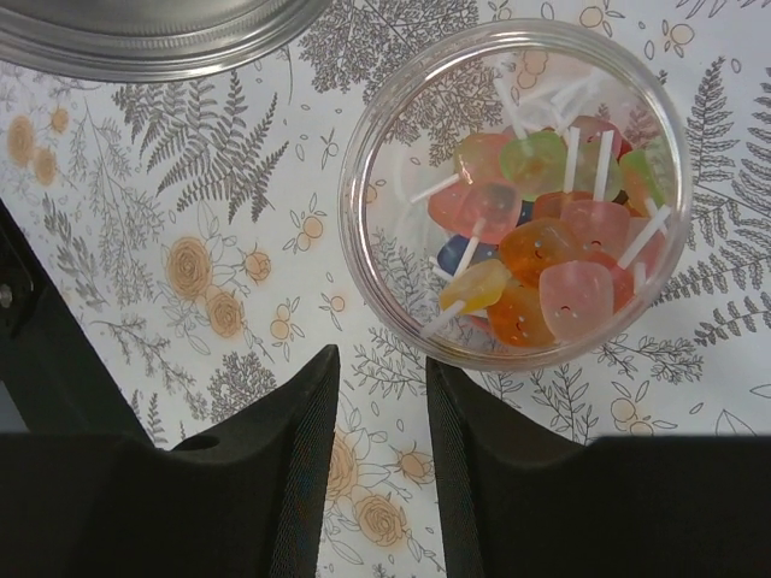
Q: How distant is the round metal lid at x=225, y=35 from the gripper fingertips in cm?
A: 23 cm
